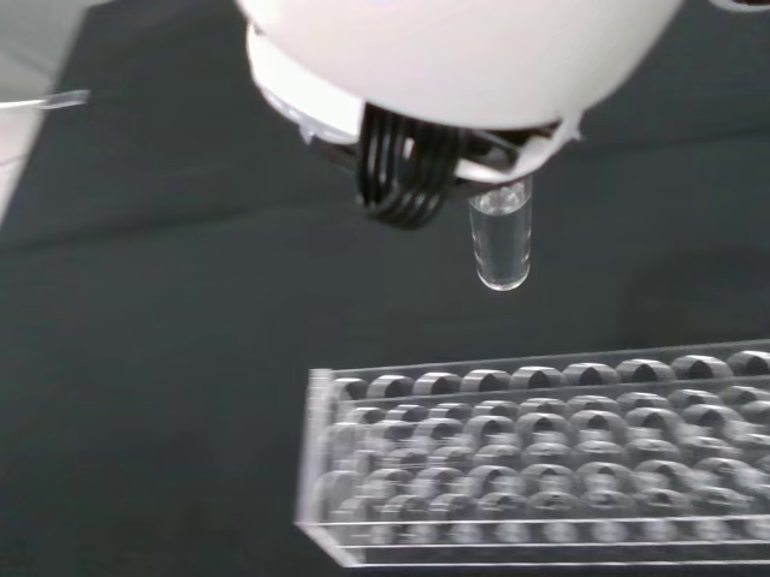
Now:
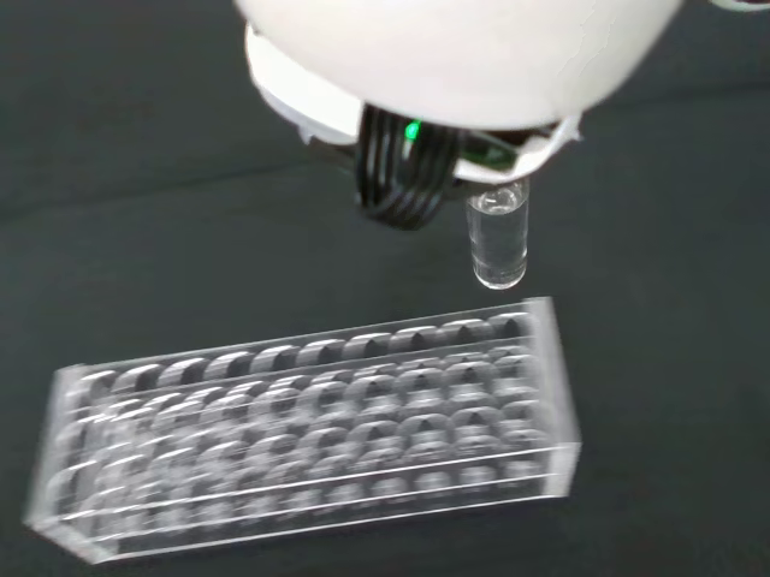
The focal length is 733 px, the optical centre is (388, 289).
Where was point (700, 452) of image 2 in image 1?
out of view
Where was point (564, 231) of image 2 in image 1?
out of view
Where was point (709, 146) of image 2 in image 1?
out of view
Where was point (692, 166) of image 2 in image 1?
out of view
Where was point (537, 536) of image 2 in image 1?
out of view
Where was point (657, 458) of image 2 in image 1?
out of view
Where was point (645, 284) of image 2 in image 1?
out of view
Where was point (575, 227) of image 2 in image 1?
out of view
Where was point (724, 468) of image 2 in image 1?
out of view
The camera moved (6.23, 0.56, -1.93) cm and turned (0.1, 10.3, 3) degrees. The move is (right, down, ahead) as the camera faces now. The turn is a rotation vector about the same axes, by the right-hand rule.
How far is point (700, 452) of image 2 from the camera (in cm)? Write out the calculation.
Same point in image 1: out of view, so can't triangulate
Estimated depth ≈ 39.5 cm
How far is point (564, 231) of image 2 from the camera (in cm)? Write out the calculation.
Same point in image 1: out of view, so can't triangulate
Estimated depth ≈ 48.5 cm
